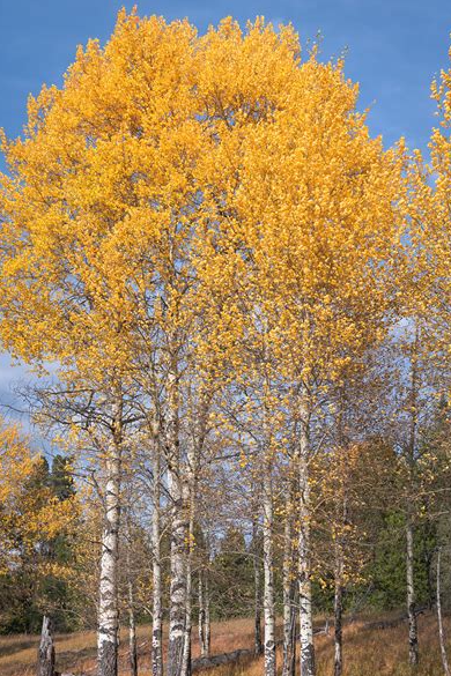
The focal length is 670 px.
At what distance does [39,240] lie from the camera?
16.1m

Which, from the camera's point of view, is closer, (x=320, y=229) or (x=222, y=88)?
(x=320, y=229)

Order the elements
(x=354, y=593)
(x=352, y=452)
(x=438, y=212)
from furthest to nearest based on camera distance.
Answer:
(x=354, y=593) → (x=352, y=452) → (x=438, y=212)

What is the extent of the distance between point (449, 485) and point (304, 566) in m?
10.2

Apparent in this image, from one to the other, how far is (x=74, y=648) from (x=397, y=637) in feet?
67.6

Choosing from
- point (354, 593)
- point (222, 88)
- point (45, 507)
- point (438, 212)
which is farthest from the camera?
point (354, 593)

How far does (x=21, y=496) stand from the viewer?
28.8 meters

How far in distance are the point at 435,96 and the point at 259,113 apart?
261 inches

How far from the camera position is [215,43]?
18179 millimetres

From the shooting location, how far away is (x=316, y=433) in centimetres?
1350

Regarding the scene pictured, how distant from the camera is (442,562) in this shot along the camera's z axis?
27116 mm

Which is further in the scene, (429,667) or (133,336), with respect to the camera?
(429,667)

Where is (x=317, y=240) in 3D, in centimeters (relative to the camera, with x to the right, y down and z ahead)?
(179, -190, 1328)

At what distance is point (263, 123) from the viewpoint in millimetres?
15809

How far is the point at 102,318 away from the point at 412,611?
36.2 ft

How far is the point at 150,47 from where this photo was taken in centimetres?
1822

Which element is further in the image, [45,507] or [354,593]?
[354,593]

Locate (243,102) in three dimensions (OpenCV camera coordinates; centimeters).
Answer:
(46, -616, 1778)

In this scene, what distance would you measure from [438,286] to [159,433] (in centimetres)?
614

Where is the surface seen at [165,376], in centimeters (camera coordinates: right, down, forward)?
(-123, 79, 1390)

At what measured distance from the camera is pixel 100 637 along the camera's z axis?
1539 centimetres

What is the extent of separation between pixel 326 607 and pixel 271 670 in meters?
25.9

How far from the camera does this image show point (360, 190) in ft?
49.3
